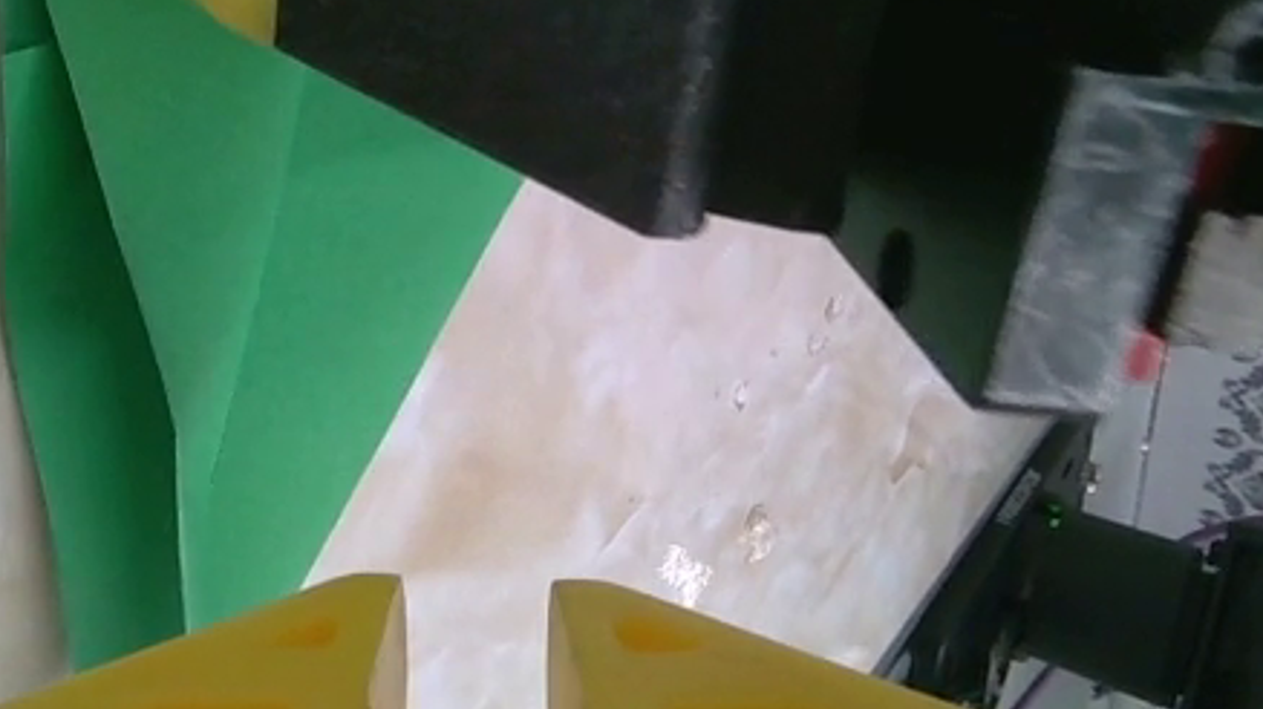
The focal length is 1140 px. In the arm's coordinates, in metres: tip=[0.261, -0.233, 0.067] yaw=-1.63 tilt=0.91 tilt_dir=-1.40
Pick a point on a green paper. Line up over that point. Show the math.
Green paper: at (243, 249)
Where the gripper would land: (116, 449)
Error right in the image ≈ 0.019 m
Error up in the image ≈ 0.018 m
Image right, in the arm's axes = (cos(yaw), sin(yaw)) = (cos(-1.63), sin(-1.63)) = (-0.059, -0.998)
Image up, in the arm's axes = (-sin(yaw), cos(yaw)) = (0.998, -0.059)
Move = error right × image right + error up × image up = 0.019 × (-0.059, -0.998) + 0.018 × (0.998, -0.059) = (0.017, -0.020) m
Target = tip + move = (0.261, -0.233) + (0.017, -0.020) = (0.278, -0.253) m
Distance to move = √(0.017² + (-0.020)²) = 0.026 m
Lined up to begin with (within 0.02 m)? 0.026 ≥ 0.02, so no
